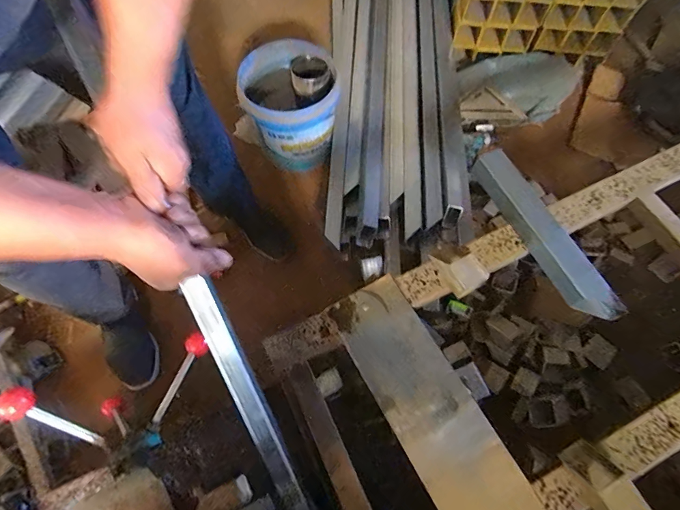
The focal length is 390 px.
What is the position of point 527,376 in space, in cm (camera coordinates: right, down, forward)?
(42.4, 27.6, 88.1)

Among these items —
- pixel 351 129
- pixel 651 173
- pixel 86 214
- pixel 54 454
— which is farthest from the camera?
pixel 351 129

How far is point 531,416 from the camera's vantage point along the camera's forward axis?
0.876 metres

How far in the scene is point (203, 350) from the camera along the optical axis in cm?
55.0

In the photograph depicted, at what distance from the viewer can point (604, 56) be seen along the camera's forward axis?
1.207 meters

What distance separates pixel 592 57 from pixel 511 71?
24.8 cm

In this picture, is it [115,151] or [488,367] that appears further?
[488,367]

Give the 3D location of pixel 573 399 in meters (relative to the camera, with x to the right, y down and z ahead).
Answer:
(0.527, 0.325, 0.878)

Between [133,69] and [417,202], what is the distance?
2.408 ft

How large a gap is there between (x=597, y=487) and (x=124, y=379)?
2.925ft

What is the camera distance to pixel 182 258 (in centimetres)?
41.2

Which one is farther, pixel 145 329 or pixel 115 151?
pixel 145 329

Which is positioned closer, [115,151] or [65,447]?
[115,151]

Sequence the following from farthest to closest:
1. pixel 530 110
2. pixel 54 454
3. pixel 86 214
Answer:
pixel 530 110 > pixel 54 454 > pixel 86 214

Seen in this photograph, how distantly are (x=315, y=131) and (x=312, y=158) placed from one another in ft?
0.332

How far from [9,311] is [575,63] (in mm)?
1768

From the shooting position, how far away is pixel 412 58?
1.141 metres

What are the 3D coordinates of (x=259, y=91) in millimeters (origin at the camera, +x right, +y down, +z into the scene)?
(-210, -429, 1019)

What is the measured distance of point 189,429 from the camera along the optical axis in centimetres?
62.1

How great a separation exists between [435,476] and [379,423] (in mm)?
86

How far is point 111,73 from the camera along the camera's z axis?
372 mm

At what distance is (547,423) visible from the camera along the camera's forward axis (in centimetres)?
86.6

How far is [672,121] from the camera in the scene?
119.0 centimetres
